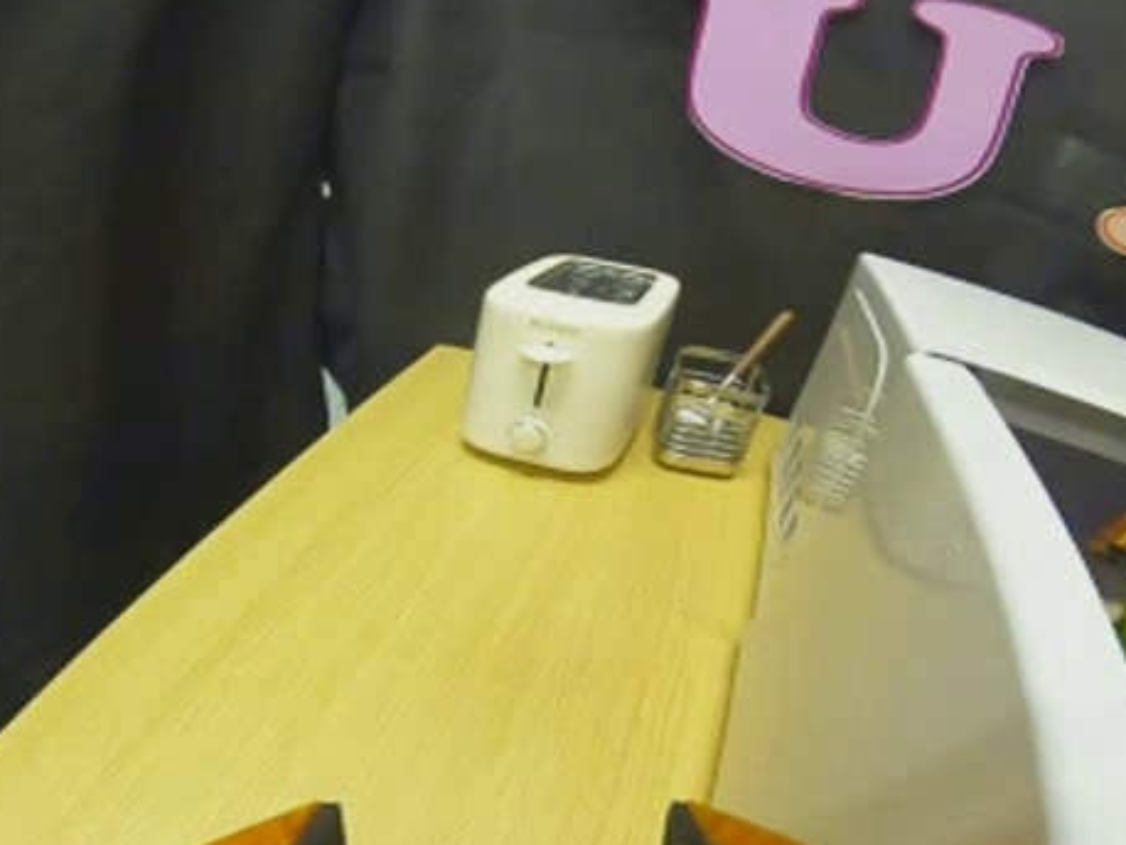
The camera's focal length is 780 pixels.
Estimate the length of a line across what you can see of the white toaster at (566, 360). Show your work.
True size ~ 13.9 cm
Opposite edges: (474, 338), (651, 382)
Size in pixels = sqrt((651 - 474)**2 + (382 - 338)**2) = 182 px
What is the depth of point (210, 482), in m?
0.77
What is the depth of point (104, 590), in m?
0.67
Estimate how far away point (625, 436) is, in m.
0.62
